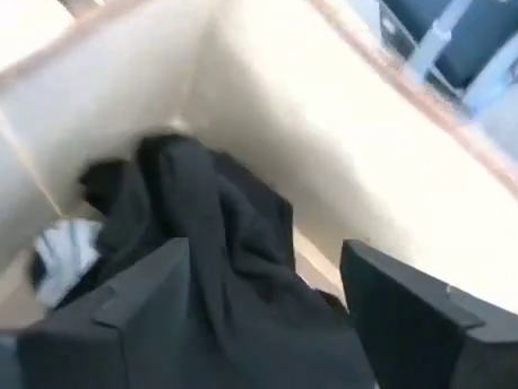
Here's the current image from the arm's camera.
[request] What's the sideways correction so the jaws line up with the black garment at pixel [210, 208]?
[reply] Left: 18 mm
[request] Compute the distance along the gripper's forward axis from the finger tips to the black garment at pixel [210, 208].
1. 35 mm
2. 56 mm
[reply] 2.
